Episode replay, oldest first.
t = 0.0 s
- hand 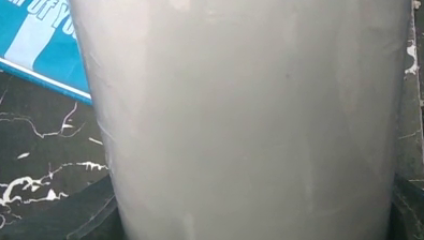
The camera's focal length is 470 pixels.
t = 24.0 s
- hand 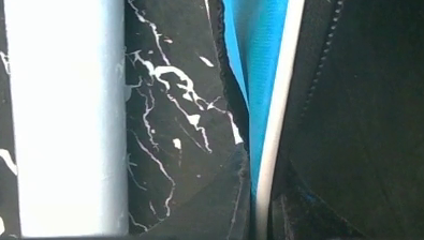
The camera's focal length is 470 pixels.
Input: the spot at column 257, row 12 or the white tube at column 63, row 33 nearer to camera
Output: spot at column 257, row 12
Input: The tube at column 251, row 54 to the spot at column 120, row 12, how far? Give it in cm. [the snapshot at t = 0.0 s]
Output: 2.0
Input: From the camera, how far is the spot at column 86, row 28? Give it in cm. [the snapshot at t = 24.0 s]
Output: 27.0
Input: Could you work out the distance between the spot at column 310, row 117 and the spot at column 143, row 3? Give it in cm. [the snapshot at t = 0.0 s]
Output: 3.0
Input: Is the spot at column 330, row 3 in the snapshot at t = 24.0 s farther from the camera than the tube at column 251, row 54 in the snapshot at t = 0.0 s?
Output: Yep.
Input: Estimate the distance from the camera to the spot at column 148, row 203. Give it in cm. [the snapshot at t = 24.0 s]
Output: 33.6
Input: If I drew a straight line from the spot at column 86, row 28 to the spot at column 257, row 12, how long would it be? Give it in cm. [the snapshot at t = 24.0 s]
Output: 18.6
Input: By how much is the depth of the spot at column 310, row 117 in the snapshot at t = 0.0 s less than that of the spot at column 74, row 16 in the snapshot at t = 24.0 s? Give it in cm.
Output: 19.4
